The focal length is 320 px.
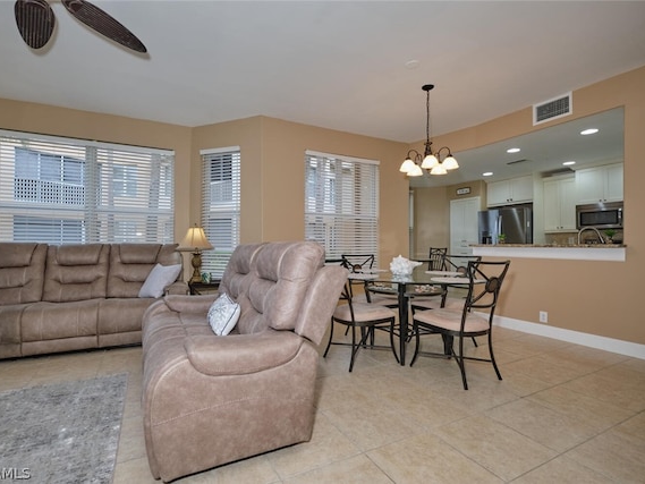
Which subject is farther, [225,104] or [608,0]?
[225,104]

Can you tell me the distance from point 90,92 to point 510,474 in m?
4.80

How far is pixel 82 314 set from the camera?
2902 mm

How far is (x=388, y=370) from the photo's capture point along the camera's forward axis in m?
2.72

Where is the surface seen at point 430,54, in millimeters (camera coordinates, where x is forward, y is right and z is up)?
(2805, 941, 1647)

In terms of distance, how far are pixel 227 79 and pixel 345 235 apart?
263cm

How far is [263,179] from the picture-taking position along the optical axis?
4.10m

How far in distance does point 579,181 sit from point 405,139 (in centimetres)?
326

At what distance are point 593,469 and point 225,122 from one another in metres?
4.73

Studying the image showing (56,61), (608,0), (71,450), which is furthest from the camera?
(56,61)

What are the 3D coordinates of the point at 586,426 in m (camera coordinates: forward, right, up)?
(1.90, 1.55, -1.08)

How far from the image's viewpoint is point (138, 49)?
2183 mm

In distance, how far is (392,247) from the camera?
524 centimetres

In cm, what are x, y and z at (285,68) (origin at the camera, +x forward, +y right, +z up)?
(304, -37, 168)

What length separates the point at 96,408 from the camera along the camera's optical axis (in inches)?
78.5

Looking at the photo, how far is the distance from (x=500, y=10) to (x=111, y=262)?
4.34 metres

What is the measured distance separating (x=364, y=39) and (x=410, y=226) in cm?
600

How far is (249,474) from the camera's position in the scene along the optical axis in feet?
4.80

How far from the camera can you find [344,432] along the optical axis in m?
1.80

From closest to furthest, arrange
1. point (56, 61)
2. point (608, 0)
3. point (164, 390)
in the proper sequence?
point (164, 390)
point (608, 0)
point (56, 61)

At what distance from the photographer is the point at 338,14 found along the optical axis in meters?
2.30

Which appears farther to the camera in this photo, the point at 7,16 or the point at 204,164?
the point at 204,164

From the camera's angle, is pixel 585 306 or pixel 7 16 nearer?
pixel 7 16
